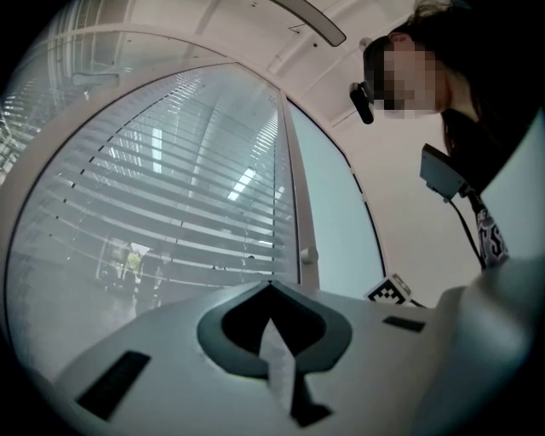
camera to the slatted pane at 169,196 distance pls
A: 128 millimeters
B: 88 millimeters
A: 128 millimeters
Say the depth of point 347,133.
A: 845 millimeters
B: 1688 millimeters
C: 423 millimeters
B: 1688 millimeters
Guess how far point 370,220 is from the lens.
A: 431 millimeters
B: 867 millimeters
C: 611 millimeters
B: 867 millimeters
which is nearer, point 323,112 or point 311,117
A: point 311,117
B: point 323,112
A: point 311,117
Need the farther of point 232,215 and point 220,154 from the camera.
A: point 220,154
B: point 232,215
A: point 220,154
How far from the camera would you say point 317,268 is?
A: 208 millimeters
B: 117 millimeters
C: 369 millimeters
D: 66 millimeters
A: 208 millimeters
Can you estimate how far point 370,220 is from the slatted pane at 169,196?
A: 595 millimeters
B: 1161 millimeters
B: 1161 millimeters
Give an estimate of the distance between point 232,215 and point 347,133.
A: 2405 millimeters
B: 4368 millimeters
A: 2405 millimeters
